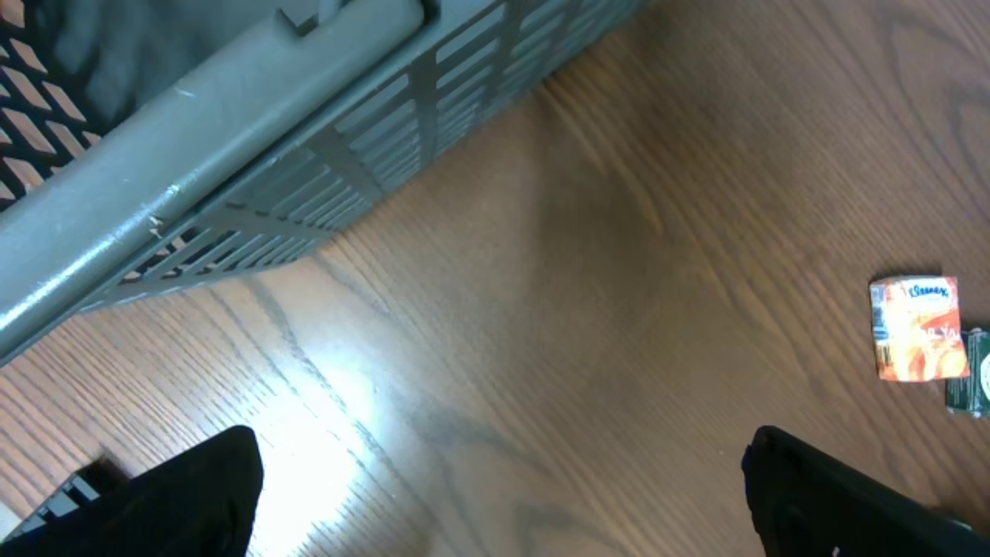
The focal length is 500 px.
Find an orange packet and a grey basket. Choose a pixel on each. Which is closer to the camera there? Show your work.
Orange packet: at (916, 300), depth ≈ 35.5 cm
Grey basket: at (273, 144), depth ≈ 12.4 cm
Depths: 12.4 < 35.5
Closer: grey basket
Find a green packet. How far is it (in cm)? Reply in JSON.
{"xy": [967, 389], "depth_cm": 37.0}
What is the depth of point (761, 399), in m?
0.37
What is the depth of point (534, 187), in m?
0.36
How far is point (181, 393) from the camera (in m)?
0.34
